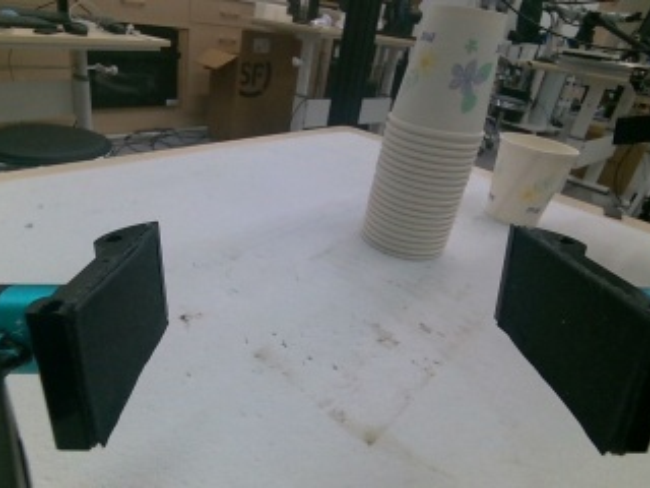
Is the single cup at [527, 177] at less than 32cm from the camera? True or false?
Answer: False.
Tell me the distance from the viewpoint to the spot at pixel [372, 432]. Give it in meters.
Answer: Depth: 0.201m.
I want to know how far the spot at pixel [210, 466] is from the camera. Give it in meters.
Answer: That's 0.171m.
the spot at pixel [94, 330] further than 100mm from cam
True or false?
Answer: False.
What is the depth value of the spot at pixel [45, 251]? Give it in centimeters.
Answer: Somewhere near 28.1cm.
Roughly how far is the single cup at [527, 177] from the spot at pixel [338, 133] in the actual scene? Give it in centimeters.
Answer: My estimate is 34.2cm.
